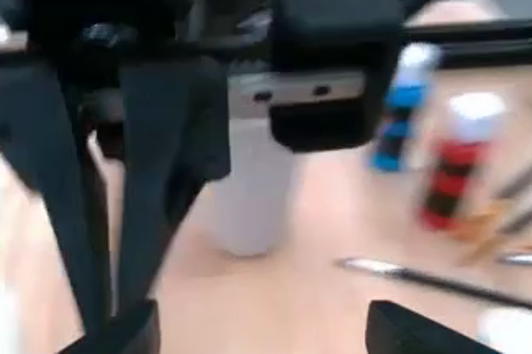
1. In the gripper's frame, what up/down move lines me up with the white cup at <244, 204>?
down by 4.0 centimetres
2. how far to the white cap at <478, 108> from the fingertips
~29.3 centimetres
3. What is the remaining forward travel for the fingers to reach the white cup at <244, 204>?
~22.5 centimetres
